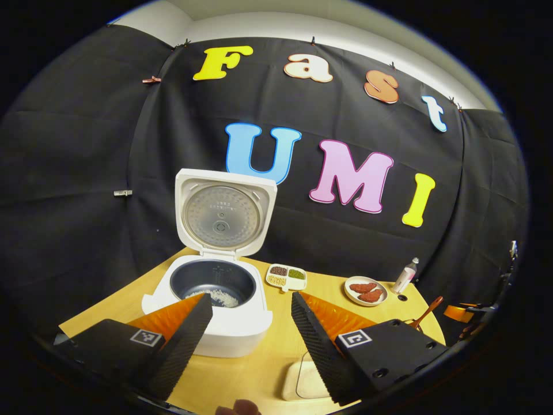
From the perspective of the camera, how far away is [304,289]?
60.8 cm

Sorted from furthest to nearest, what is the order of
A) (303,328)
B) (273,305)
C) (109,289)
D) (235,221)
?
(109,289) > (273,305) > (235,221) > (303,328)

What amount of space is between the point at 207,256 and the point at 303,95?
32.37 inches

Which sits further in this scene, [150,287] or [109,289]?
[109,289]

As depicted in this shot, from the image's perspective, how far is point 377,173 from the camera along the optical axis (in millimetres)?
717

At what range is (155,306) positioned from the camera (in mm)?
207

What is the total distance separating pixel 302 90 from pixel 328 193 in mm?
550

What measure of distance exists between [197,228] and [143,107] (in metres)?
0.843

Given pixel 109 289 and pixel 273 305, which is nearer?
pixel 273 305

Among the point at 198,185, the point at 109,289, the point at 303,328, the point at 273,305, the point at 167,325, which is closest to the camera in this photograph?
the point at 167,325

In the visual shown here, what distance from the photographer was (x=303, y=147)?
729 millimetres

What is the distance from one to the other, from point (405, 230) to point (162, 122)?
4.433 feet

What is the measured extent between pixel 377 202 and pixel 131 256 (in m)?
1.318

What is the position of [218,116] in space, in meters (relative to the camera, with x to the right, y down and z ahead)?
(-0.243, -0.469, 0.702)

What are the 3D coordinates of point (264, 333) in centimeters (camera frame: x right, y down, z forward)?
(-1.0, 23.3, 23.4)

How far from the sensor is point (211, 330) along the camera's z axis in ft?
0.662

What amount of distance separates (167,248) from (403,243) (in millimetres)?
1228

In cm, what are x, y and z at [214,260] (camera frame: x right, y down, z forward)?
(-16.2, 16.2, 45.0)

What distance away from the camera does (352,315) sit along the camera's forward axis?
97 millimetres

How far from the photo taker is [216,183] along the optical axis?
0.382 meters

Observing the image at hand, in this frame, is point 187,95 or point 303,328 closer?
point 303,328

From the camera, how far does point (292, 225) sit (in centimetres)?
78.9

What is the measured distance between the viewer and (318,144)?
0.726 m
